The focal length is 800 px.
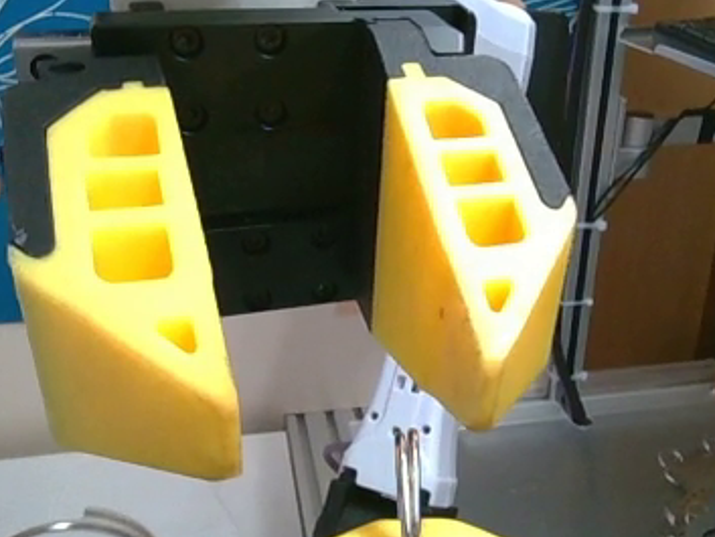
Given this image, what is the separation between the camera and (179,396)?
100 millimetres

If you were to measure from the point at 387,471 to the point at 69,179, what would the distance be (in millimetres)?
383

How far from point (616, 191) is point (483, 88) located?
64.8 centimetres

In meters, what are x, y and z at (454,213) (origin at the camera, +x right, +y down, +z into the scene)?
(0.016, -0.009, 0.126)

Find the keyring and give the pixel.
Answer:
[406,489]

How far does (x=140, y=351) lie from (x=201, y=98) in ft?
0.230

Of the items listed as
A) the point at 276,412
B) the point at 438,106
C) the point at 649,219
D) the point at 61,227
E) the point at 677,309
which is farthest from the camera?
the point at 677,309

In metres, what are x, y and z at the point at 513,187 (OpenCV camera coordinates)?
(0.026, -0.013, 0.131)

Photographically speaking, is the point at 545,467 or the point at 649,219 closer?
the point at 545,467

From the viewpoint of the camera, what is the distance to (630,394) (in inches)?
33.49

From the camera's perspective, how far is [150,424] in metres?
0.105

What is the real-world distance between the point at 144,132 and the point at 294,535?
584mm

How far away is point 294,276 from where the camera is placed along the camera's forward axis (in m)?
0.181

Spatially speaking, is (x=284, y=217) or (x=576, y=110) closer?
(x=284, y=217)

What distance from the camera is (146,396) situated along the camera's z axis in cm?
10.3

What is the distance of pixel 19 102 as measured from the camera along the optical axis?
13.1 centimetres

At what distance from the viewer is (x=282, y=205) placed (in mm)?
173

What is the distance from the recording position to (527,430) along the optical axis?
793 millimetres
